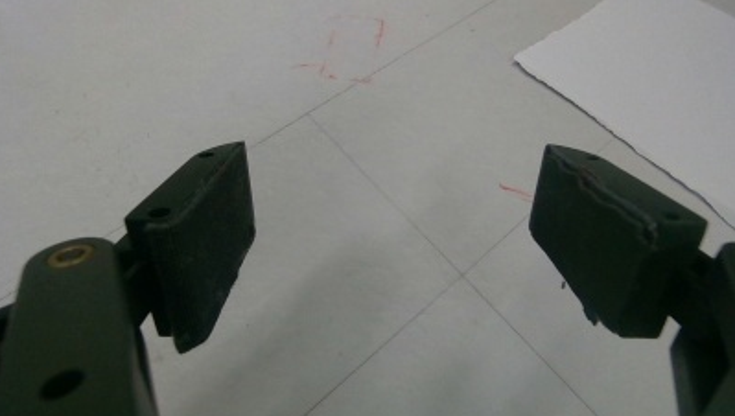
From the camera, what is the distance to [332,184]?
0.156m

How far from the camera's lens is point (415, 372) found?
0.127m

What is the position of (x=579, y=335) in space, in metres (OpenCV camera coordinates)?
(0.071, 0.043, 0.133)

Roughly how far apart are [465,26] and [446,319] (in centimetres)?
14.4

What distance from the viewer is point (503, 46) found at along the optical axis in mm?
192

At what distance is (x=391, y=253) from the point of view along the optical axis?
14.5 centimetres

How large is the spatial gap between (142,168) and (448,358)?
13.5cm

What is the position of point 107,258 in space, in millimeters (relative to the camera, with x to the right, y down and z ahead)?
(-46, 9, 70)

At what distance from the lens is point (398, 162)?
162mm

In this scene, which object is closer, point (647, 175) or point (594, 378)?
point (594, 378)

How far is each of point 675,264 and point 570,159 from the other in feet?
0.102

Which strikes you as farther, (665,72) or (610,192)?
(665,72)

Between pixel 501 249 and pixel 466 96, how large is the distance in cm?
7.2

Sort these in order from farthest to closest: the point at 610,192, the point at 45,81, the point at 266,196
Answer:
the point at 45,81 > the point at 266,196 > the point at 610,192

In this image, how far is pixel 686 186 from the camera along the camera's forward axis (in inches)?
6.28

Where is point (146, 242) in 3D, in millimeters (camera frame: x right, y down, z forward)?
(-39, 6, 71)

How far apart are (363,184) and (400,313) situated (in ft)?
0.168

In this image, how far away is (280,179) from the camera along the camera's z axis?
15.7 cm

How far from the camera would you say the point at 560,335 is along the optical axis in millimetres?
133

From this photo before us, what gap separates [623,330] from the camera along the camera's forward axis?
0.077m

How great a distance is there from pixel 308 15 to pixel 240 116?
68mm

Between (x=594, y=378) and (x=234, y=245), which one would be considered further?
(x=594, y=378)

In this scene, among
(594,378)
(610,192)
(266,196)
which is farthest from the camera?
(266,196)
